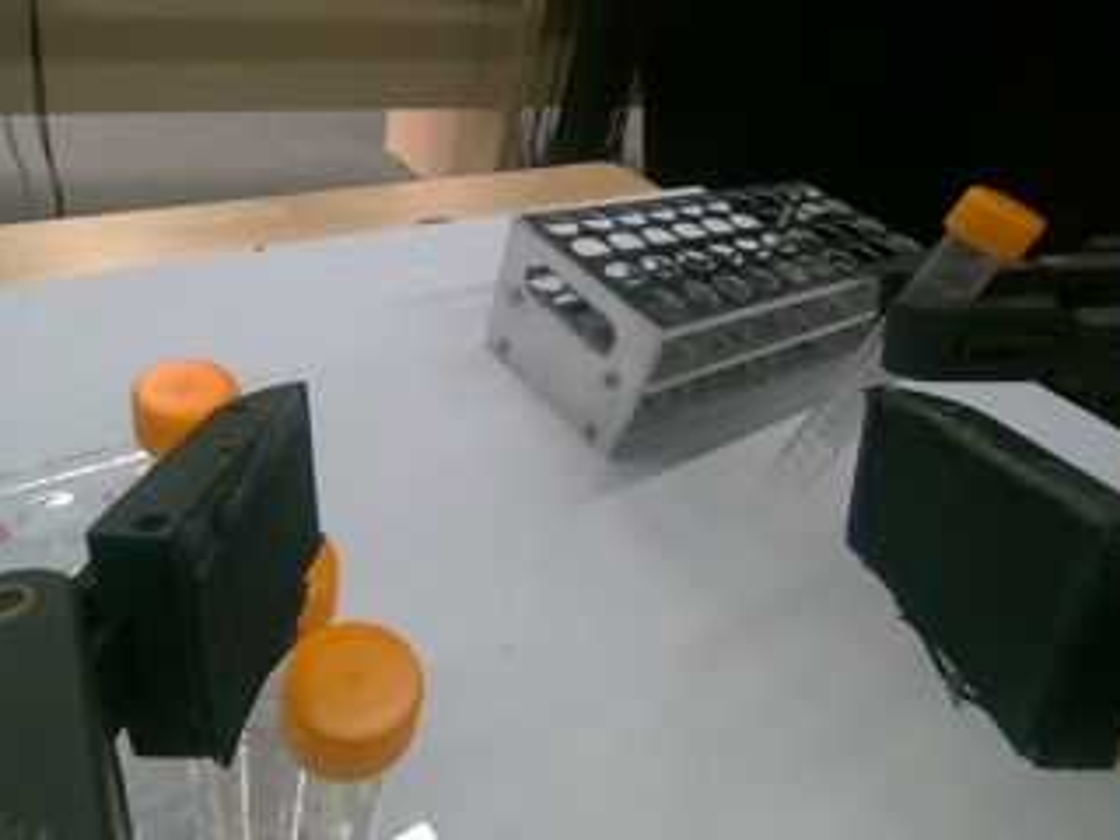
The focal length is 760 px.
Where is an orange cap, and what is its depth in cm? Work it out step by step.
Position in the image: (355, 677)
Edges: (351, 624), (351, 778)
Size in pixels = 778 - 624 = 154 px
Physical size: about 2.2 cm
Depth = focal length * physical size / size in pixels = 760 * 2.2 / 154 = 10.9 cm
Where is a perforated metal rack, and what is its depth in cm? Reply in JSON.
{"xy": [684, 306], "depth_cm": 32.5}
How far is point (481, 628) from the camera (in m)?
0.268
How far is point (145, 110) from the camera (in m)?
1.417
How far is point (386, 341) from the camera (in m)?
0.391
